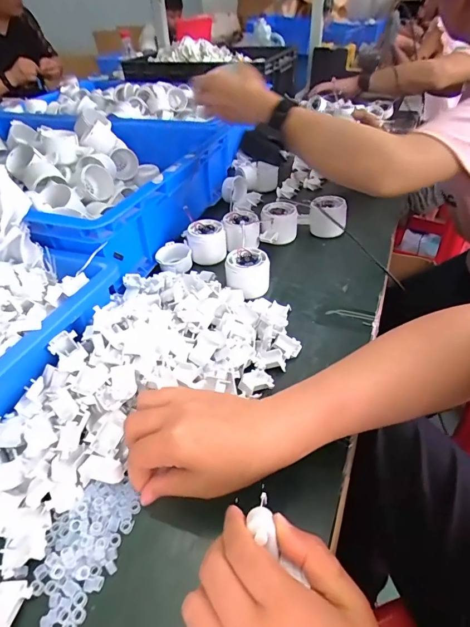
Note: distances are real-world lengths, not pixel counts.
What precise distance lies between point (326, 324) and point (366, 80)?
1.241 meters

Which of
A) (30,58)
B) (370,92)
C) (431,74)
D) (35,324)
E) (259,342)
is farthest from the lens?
(30,58)

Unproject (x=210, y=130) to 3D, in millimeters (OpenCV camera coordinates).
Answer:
(-49, -371, 780)

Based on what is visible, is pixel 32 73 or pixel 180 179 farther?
pixel 32 73

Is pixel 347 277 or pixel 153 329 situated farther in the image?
pixel 347 277

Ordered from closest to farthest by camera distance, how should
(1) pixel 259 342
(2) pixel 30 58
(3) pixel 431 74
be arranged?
(1) pixel 259 342 → (3) pixel 431 74 → (2) pixel 30 58

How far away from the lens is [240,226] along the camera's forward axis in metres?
0.575

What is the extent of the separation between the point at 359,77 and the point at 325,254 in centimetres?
105.6

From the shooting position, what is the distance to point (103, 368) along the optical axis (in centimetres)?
36.1

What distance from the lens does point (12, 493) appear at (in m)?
0.320

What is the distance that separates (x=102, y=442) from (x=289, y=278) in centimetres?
34.0

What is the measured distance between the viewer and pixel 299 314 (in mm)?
497

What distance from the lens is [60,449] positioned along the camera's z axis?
324mm

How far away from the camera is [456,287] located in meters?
1.013

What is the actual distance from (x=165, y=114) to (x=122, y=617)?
3.086ft

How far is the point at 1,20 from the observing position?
154.6 centimetres

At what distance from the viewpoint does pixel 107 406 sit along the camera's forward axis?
0.341m

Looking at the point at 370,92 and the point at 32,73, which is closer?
the point at 370,92

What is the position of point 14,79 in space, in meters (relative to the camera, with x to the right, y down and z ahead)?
(-0.925, -0.984, 1.621)

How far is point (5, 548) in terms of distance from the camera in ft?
0.967

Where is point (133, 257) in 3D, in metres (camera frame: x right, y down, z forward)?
(-0.141, -0.078, 0.539)

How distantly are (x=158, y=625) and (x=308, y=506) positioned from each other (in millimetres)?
137

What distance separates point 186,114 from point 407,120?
80.9cm
